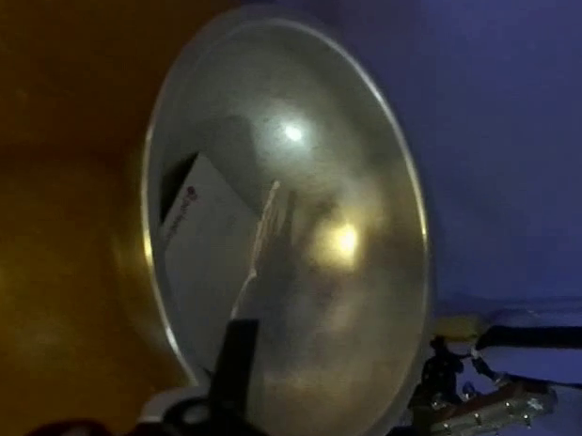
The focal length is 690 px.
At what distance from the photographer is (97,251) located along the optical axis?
29.6 centimetres

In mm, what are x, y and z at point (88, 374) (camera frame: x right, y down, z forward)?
(-82, 64, 280)

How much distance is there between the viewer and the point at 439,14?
0.406m

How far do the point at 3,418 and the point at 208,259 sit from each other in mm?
107

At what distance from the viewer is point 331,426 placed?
306 millimetres

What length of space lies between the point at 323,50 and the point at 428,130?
7.05 inches

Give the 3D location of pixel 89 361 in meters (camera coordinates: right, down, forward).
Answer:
(-0.082, 0.059, 0.282)

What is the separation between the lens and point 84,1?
0.316 meters

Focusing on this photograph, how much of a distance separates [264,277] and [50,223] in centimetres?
10.7

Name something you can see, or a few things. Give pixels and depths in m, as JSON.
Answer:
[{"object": "bowl", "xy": [325, 363], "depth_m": 0.336}, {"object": "white paper", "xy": [212, 245], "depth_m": 0.318}]

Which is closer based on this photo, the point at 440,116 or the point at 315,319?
the point at 315,319

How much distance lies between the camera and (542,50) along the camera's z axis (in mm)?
407

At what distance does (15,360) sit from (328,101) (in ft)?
0.634

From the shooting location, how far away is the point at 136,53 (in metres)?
0.334

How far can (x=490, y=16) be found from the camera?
1.304ft

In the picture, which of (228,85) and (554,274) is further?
(554,274)

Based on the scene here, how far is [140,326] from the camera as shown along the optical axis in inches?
10.07
